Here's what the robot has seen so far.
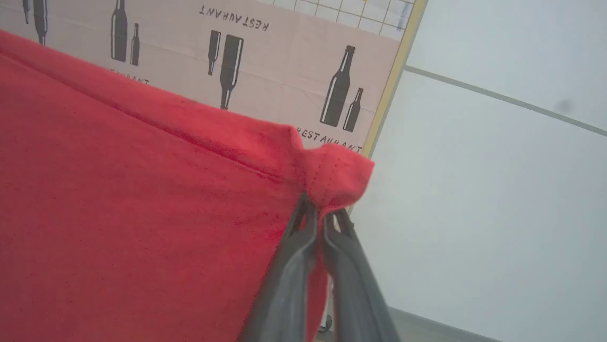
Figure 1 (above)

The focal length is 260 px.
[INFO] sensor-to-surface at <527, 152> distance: 76 centimeters.
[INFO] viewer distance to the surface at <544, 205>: 79 centimeters.
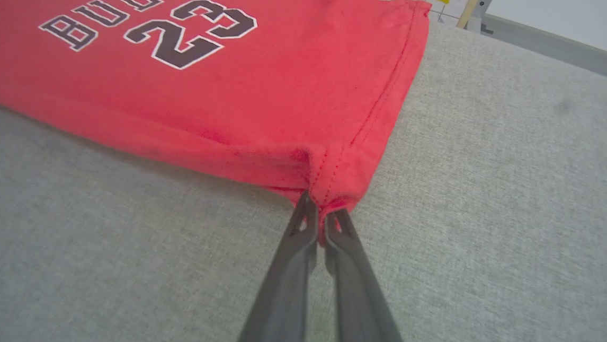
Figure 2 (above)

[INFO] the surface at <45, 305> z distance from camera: 13 centimeters.
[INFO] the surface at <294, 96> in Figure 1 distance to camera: 65 centimeters.
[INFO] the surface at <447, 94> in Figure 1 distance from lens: 75 centimeters.
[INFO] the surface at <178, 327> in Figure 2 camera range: 12 centimeters.
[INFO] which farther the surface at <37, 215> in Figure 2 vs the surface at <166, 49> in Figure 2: The surface at <166, 49> in Figure 2.
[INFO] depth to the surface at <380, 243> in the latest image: 14 centimeters.
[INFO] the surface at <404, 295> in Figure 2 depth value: 13 centimeters.
